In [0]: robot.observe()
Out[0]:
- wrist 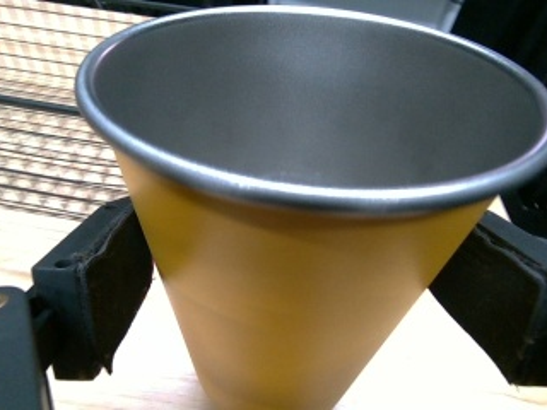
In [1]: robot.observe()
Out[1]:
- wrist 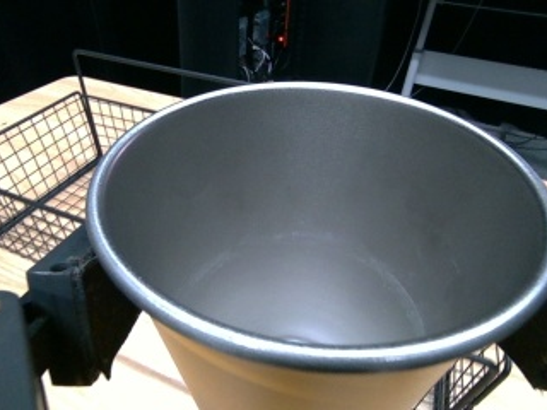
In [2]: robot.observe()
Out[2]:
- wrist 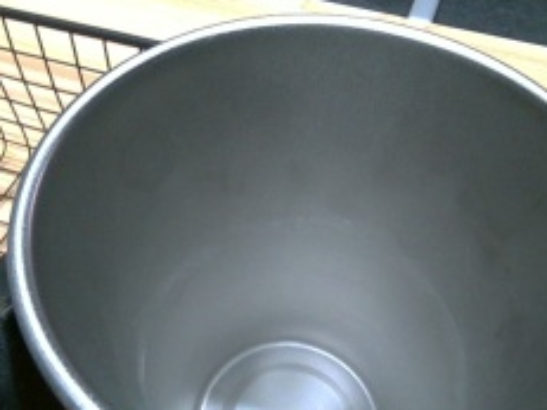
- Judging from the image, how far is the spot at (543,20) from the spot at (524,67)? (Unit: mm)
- 1385 millimeters.
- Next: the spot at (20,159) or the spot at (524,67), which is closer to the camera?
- The spot at (20,159).
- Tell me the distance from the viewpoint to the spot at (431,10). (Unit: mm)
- 1423 millimeters.
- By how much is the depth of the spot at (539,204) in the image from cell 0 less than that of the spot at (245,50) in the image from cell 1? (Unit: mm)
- 461 millimeters.
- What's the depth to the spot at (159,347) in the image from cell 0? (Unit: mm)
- 162 millimeters.
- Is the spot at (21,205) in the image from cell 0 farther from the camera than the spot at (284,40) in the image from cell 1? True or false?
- False.
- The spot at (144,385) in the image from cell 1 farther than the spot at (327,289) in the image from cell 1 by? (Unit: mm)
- 95 millimeters.
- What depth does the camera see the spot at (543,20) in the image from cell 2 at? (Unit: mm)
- 1451 millimeters.
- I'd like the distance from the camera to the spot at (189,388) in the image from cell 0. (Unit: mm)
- 152 millimeters.
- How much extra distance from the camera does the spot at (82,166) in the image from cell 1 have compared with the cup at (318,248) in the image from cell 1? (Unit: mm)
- 260 millimeters.
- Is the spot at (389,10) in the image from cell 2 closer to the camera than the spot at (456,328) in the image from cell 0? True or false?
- False.
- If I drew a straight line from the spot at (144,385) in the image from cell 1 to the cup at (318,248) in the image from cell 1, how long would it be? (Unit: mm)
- 165 millimeters.
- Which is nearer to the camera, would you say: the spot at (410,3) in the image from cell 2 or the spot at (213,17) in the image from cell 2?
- The spot at (213,17) in the image from cell 2.
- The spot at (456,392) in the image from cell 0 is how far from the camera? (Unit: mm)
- 165 millimeters.
